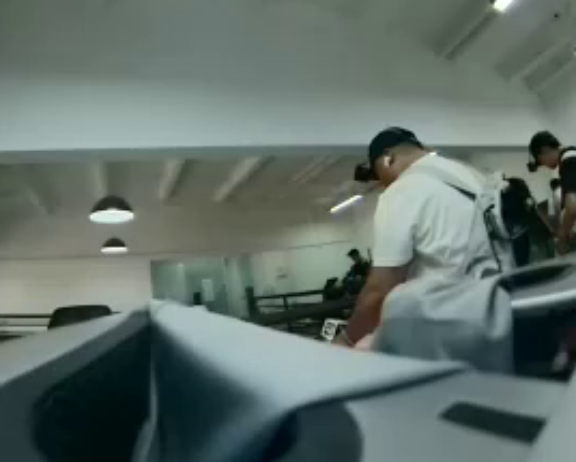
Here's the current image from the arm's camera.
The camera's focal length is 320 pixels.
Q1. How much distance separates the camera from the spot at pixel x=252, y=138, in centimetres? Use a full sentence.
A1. From the lens, the spot at pixel x=252, y=138 is about 230.1 cm away.

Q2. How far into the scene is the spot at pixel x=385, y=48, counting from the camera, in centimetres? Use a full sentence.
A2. The distance from the camera to the spot at pixel x=385, y=48 is 346.9 cm.

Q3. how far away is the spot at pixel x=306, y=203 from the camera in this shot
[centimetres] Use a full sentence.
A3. Along the camera's viewing axis, the spot at pixel x=306, y=203 is 834.2 cm out.

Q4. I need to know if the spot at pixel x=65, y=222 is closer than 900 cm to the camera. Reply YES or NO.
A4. YES

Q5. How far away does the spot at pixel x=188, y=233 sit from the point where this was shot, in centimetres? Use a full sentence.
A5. The depth of the spot at pixel x=188, y=233 is 717.3 cm.

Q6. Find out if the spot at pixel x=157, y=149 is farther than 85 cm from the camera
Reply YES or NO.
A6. YES

